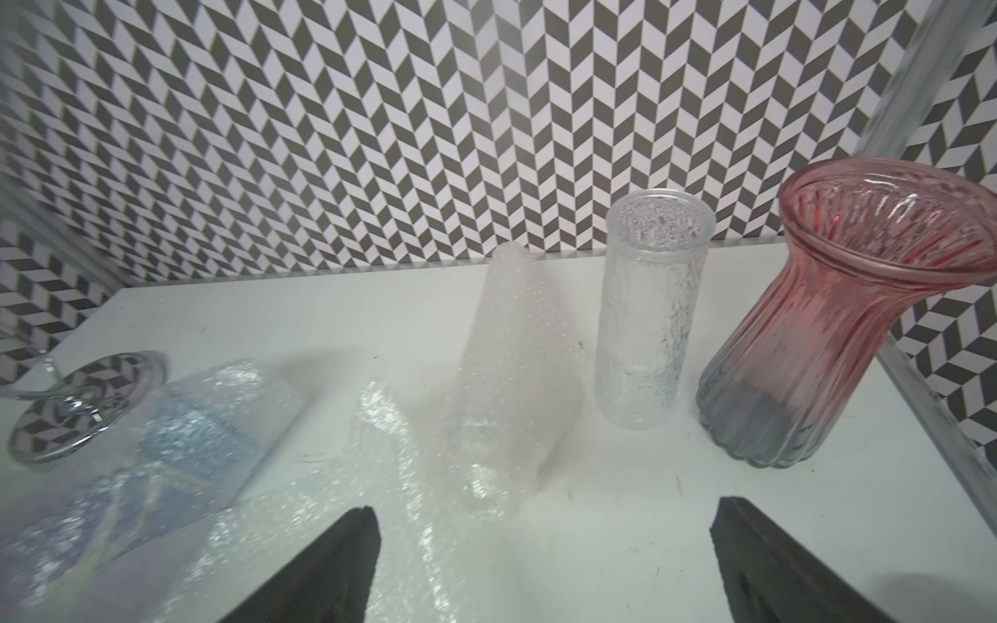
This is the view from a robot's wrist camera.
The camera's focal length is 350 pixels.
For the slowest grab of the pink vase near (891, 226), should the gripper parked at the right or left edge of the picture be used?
Left
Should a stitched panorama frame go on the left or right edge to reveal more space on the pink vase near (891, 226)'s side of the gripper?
Right
